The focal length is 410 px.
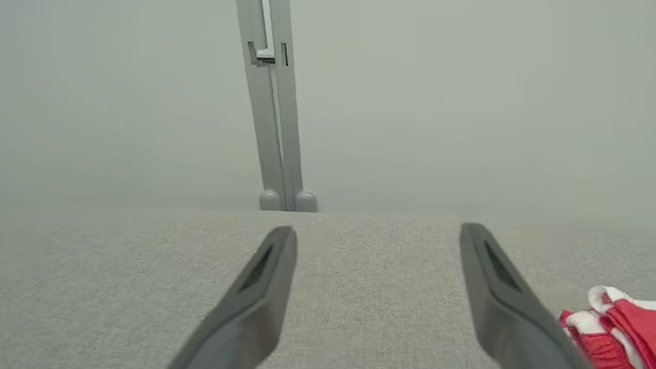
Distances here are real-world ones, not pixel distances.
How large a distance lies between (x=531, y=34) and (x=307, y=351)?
56.8cm

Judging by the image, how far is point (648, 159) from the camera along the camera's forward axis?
2.154ft

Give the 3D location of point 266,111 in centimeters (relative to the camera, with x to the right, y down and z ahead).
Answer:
(-10.3, -12.4, 72.0)

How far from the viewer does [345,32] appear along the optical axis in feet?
2.110

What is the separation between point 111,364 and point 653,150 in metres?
0.807

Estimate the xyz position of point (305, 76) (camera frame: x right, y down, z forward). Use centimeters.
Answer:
(-3.6, -17.5, 68.4)

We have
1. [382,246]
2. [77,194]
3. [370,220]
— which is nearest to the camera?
[382,246]

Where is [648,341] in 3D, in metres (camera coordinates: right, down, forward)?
(0.164, 0.080, 0.190)

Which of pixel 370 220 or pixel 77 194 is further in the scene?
pixel 77 194

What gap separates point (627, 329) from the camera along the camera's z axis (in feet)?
0.657

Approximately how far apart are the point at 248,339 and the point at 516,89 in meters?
0.669

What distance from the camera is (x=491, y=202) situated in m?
0.735

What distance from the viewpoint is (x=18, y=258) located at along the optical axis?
396mm

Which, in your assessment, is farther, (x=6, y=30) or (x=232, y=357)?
(x=6, y=30)

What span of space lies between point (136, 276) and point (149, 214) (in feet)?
0.414

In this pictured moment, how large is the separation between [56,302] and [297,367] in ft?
0.688

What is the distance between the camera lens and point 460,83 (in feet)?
2.131

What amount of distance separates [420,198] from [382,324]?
1.562ft

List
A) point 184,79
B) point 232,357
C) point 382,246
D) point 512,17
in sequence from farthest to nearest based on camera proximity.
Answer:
point 184,79, point 512,17, point 382,246, point 232,357

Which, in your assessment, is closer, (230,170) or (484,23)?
(484,23)

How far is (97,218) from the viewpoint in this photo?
472 millimetres

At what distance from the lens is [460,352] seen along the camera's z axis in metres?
0.277

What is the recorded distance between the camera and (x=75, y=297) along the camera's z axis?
0.344 meters
